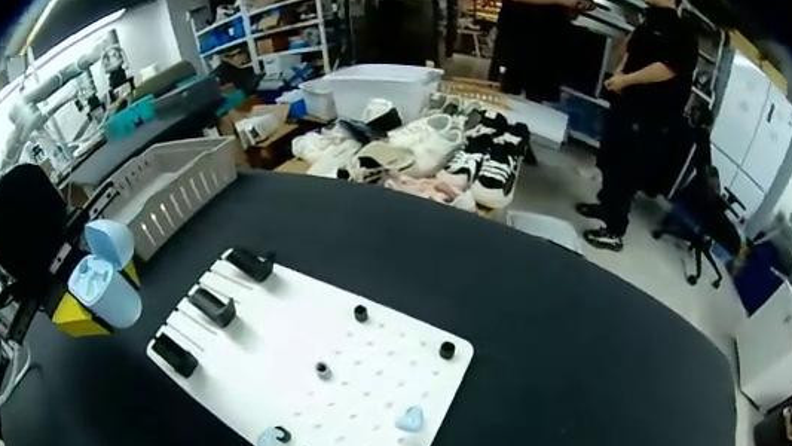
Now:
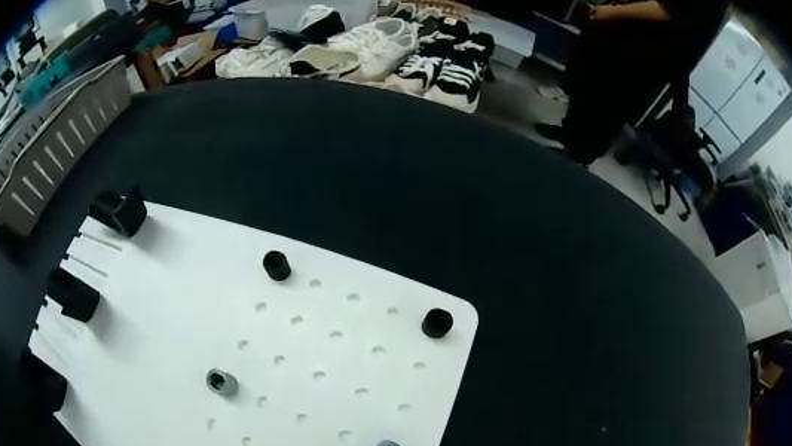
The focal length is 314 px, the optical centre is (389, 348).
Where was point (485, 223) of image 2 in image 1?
[486, 296]
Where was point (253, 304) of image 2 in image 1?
[345, 332]
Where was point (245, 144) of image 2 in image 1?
[337, 233]
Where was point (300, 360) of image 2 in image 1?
[370, 364]
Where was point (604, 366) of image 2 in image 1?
[565, 388]
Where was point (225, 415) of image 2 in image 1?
[320, 389]
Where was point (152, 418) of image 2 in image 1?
[267, 388]
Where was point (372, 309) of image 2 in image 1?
[412, 342]
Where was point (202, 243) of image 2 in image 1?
[313, 294]
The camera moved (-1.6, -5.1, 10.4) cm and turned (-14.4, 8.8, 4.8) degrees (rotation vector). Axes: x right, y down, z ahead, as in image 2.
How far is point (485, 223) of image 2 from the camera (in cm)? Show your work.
Same point in image 1: (486, 296)
Lens distortion: too large to triangulate
Depth ≈ 17.3 cm
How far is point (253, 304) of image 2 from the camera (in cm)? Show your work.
Same point in image 1: (345, 332)
Lens distortion: too large to triangulate
Depth ≈ 14.0 cm
